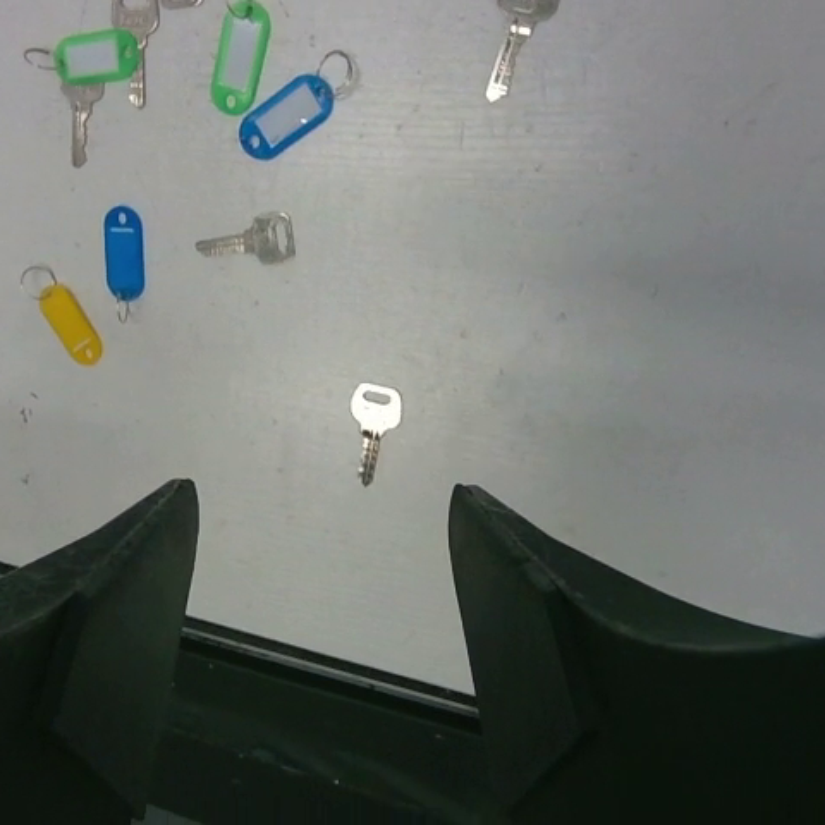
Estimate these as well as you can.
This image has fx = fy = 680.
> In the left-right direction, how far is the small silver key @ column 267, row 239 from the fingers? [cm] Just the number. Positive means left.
+3.0
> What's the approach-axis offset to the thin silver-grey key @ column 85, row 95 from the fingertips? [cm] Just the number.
26.0
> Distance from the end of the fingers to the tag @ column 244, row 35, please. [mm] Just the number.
251
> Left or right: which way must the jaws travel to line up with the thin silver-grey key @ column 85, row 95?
left
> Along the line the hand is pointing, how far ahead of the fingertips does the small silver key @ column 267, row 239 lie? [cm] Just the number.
19.5
